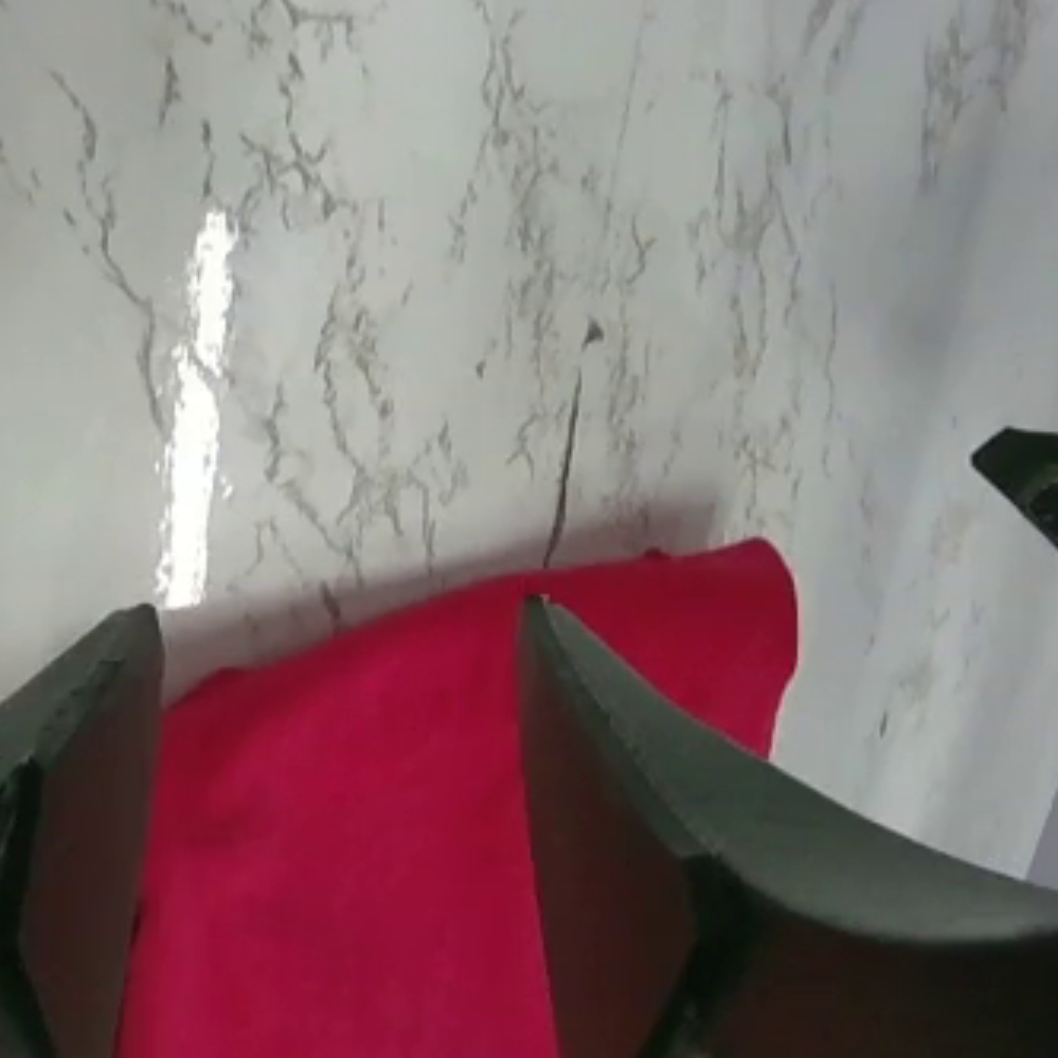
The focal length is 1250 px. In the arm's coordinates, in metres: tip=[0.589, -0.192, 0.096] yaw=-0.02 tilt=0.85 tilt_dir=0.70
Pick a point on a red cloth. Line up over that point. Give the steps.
Red cloth: at (338, 1018)
Where the gripper would land: (39, 453)
Offset right in the picture: about 0.043 m
Offset up in the picture: about -0.129 m
Picture right, in the arm's axes = (cos(yaw), sin(yaw)) = (cos(-0.02), sin(-0.02)) = (1.000, -0.020)
Picture up, in the arm's axes = (-sin(yaw), cos(yaw)) = (0.020, 1.000)
Move = offset right * picture right + offset up * picture up = 0.043 * (1.000, -0.020) + (-0.129) * (0.020, 1.000) = (0.040, -0.130) m
Target = tip + move = (0.589, -0.192) + (0.040, -0.130) = (0.629, -0.322) m
Length of the move = sqrt(0.040^2 + (-0.130)^2) = 0.136 m
Already lined up (within 0.02 m)? 0.136 >= 0.02, so no
